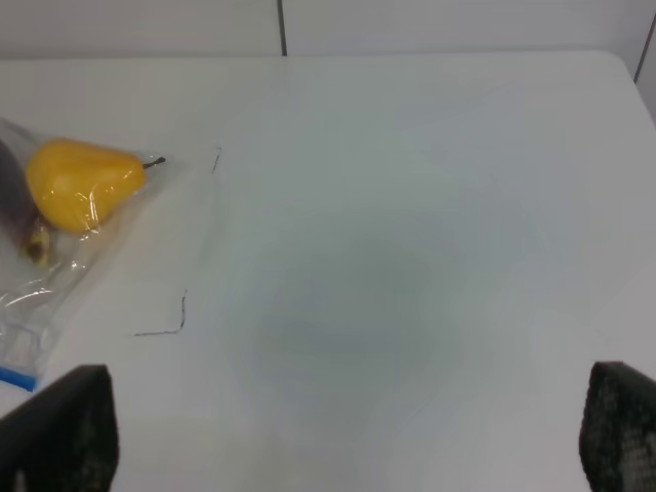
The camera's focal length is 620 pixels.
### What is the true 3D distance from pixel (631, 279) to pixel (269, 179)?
31.6 cm

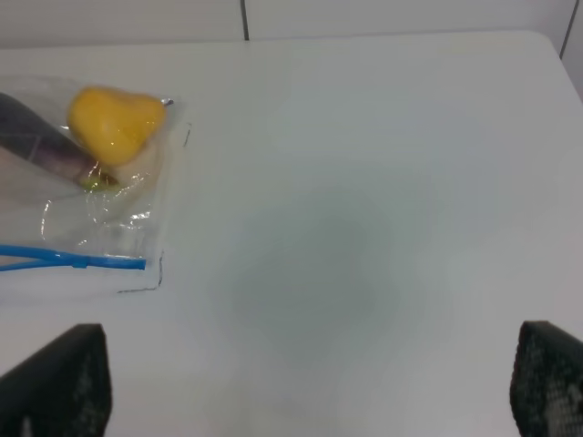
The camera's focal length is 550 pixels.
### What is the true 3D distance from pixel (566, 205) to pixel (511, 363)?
17.5 cm

